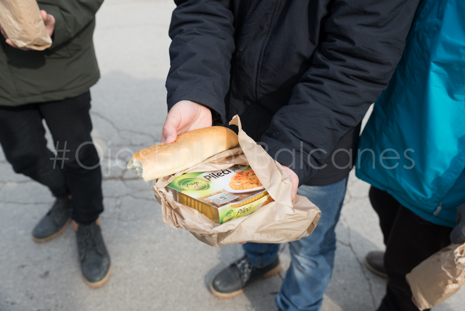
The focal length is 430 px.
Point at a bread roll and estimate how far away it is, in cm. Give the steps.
Location: (181, 152)
Endpoints: (131, 170), (235, 133)
Apparent size = √((235 - 131)² + (170 - 133)²) = 110 px
Real size ≈ 20.7 cm
Distance from the camera = focal length · real size / apparent size = 430 · 20.7 / 110 = 80.9 cm
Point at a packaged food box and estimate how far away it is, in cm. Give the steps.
Location: (221, 193)
Endpoints: (170, 190), (269, 194)
Apparent size = √((269 - 170)² + (194 - 190)²) = 99 px
Real size ≈ 17.6 cm
Distance from the camera = focal length · real size / apparent size = 430 · 17.6 / 99 = 76.4 cm
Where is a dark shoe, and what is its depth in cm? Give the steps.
Location: (240, 277)
Endpoints: (210, 289), (279, 263)
Apparent size = √((279 - 210)² + (289 - 263)²) = 74 px
Real size ≈ 23.1 cm
Distance from the camera = focal length · real size / apparent size = 430 · 23.1 / 74 = 134.2 cm
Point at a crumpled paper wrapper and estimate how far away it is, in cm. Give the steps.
Location: (258, 221)
Endpoints: (156, 196), (321, 212)
Apparent size = √((321 - 156)² + (212 - 196)²) = 166 px
Real size ≈ 28.9 cm
Distance from the camera = focal length · real size / apparent size = 430 · 28.9 / 166 = 74.9 cm
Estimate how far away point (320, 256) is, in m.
1.100
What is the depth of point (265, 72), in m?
0.920
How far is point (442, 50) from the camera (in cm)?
80.3
